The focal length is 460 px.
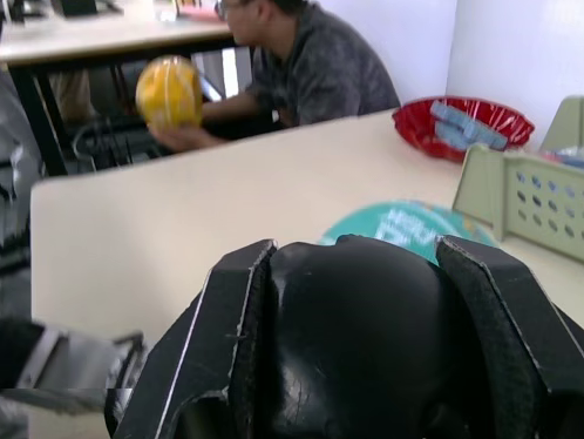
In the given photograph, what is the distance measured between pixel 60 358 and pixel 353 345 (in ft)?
1.07

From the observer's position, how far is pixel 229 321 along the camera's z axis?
6.6 centimetres

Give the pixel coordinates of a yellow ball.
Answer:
[169,88]

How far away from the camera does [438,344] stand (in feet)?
0.23

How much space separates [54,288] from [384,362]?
1.893 ft

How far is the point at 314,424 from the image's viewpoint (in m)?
0.06

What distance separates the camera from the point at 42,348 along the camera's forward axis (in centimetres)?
32.7

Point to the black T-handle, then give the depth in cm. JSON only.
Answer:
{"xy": [347, 357], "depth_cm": 6.8}

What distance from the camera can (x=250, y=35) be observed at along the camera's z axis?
1244 millimetres

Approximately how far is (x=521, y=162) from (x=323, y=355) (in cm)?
52.8

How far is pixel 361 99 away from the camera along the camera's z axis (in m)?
1.17

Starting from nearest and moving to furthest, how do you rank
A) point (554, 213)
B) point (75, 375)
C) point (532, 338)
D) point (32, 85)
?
point (532, 338)
point (75, 375)
point (554, 213)
point (32, 85)

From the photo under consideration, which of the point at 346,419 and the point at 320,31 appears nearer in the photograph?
the point at 346,419

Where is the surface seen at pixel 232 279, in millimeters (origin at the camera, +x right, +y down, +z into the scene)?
(-10, 10, 74)

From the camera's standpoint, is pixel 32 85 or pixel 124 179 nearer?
pixel 124 179

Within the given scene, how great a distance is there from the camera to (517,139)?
730 millimetres

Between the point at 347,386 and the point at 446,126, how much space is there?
2.754 feet

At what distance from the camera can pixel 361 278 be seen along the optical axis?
79 millimetres

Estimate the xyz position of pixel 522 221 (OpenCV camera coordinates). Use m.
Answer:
(0.283, 0.002, 0.543)
